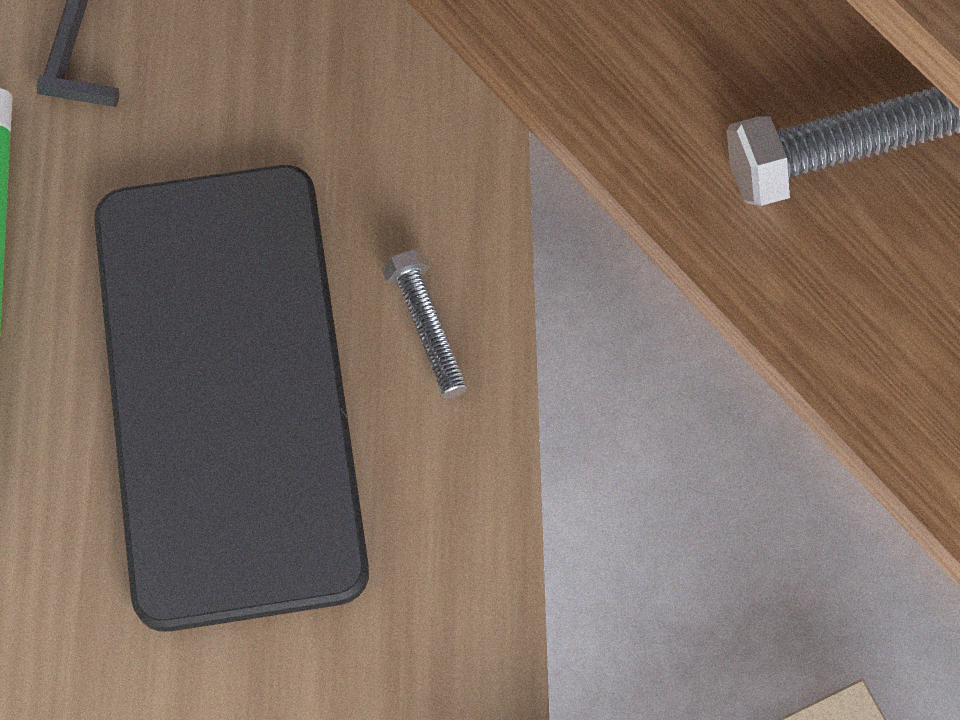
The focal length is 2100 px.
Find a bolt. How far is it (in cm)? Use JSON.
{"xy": [425, 318], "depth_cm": 63.3}
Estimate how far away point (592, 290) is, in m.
0.65
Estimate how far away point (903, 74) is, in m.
0.66
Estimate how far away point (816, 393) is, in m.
0.62
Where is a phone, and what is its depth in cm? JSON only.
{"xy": [228, 400], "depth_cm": 62.5}
